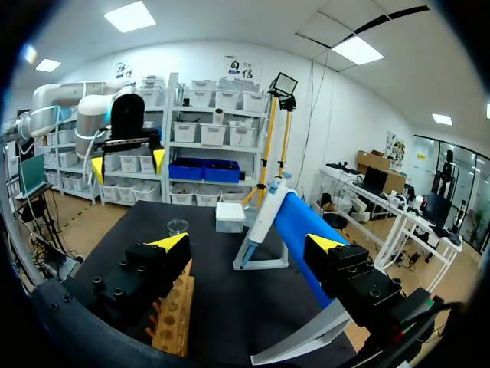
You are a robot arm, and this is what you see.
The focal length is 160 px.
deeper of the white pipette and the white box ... white box
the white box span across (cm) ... 11
